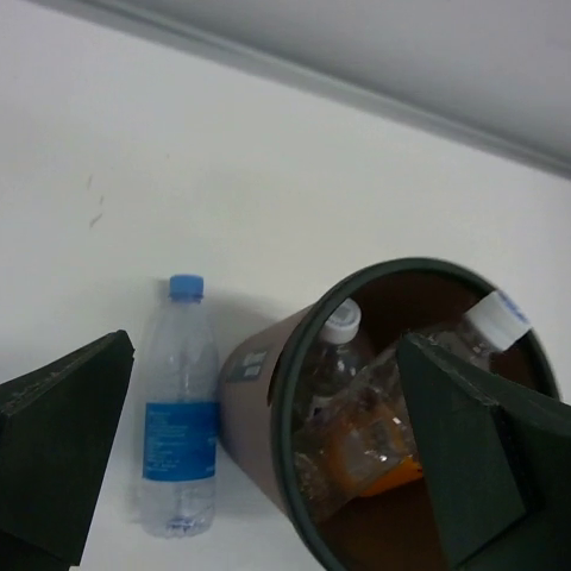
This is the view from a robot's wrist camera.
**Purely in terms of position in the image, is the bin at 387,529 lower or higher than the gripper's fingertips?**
lower

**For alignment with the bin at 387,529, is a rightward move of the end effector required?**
yes

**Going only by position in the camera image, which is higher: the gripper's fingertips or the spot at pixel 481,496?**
the gripper's fingertips

